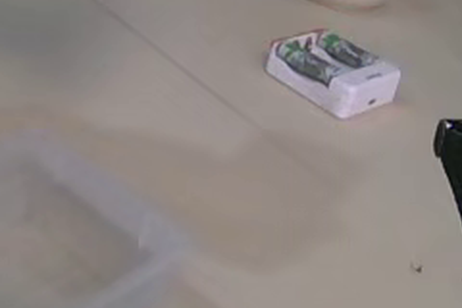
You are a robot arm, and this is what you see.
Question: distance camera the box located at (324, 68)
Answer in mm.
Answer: I'd say 505mm.

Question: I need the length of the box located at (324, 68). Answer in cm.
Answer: 8.8cm or so.

